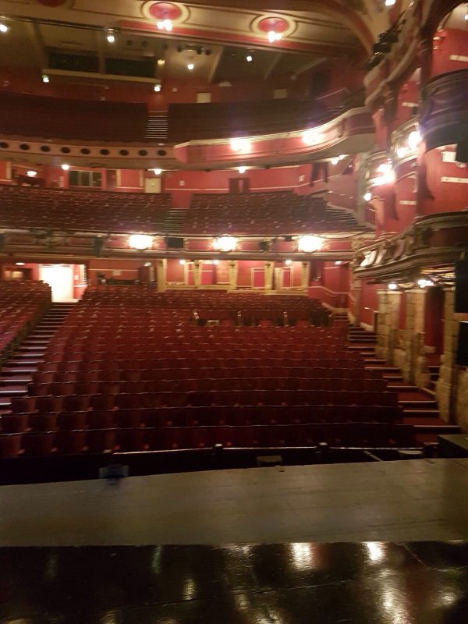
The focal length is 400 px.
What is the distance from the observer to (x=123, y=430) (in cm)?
388

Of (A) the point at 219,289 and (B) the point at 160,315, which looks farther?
(A) the point at 219,289

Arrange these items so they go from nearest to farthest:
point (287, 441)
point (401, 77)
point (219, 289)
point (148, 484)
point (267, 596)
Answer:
1. point (267, 596)
2. point (148, 484)
3. point (287, 441)
4. point (401, 77)
5. point (219, 289)

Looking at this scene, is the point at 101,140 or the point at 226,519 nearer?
the point at 226,519

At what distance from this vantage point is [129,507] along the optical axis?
7.45ft

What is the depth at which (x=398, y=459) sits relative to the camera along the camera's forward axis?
3410 millimetres

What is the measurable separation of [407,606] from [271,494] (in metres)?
1.08

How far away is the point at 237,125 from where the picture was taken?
14.9 m

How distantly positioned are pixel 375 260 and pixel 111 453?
6020mm

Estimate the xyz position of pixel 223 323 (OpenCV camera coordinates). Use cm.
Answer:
(-28, 30, 1045)

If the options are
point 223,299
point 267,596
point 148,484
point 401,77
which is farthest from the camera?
point 223,299

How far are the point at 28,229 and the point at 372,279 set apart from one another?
10.3 meters

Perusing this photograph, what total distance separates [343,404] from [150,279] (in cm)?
1154

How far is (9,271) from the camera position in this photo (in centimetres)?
1504

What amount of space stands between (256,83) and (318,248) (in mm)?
8473

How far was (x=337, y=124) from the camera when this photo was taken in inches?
464

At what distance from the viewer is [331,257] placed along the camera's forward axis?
497 inches

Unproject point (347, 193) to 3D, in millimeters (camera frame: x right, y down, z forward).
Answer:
(3688, -3840, 12883)

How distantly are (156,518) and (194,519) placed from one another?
0.21 meters

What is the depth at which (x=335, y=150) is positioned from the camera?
40.5 ft

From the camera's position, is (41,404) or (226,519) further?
(41,404)

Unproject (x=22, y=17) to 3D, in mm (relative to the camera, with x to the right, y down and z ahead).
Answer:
(-6423, -8930, 12023)

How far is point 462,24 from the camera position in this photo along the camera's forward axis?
5.86 meters
